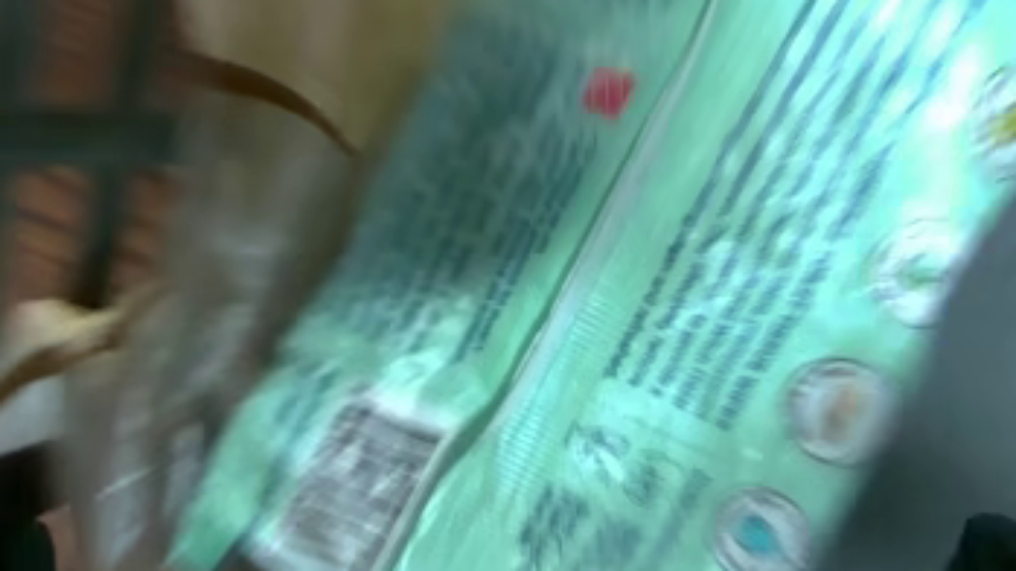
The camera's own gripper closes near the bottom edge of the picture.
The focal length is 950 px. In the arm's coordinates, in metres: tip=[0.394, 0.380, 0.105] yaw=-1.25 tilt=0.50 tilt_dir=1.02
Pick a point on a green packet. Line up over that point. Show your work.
Green packet: pixel (557, 432)
Going straight down, the gripper lands at: (533, 488)
Error right in the picture ≈ 0.003 m
Error up in the picture ≈ 0.008 m
Picture right, in the arm's axes = (cos(yaw), sin(yaw)) = (cos(-1.25), sin(-1.25)) = (0.315, -0.949)
Picture up, in the arm's axes = (-sin(yaw), cos(yaw)) = (0.949, 0.315)
Move = error right × picture right + error up × picture up = 0.003 × (0.315, -0.949) + 0.008 × (0.949, 0.315) = (0.009, 0.000) m
Goal = tip + move = (0.394, 0.380) + (0.009, 0.000) = (0.403, 0.380) m
Length of the move = √(0.009² + 0.000²) = 0.009 m
Lined up to begin with (within 0.02 m)? 0.009 < 0.02, so yes
